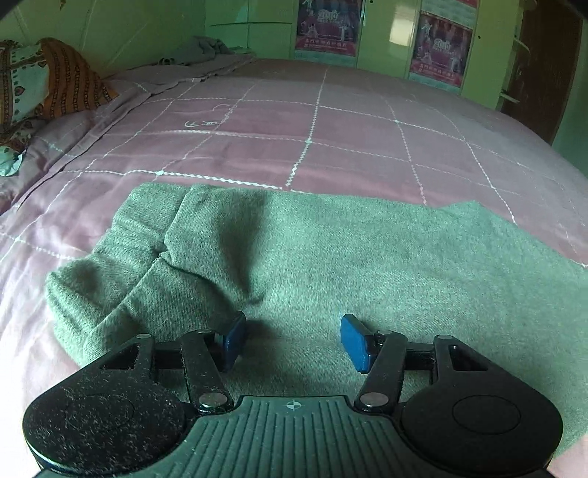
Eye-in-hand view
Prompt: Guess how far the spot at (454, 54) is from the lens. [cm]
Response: 128.9 cm

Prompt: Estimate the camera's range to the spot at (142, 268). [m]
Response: 0.143 m

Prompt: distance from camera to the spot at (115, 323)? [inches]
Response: 4.3 in

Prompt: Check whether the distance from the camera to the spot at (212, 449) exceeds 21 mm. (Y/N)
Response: Y

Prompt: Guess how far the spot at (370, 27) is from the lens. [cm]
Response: 129.0 cm

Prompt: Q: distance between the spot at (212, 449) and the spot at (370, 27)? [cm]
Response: 202.5 cm

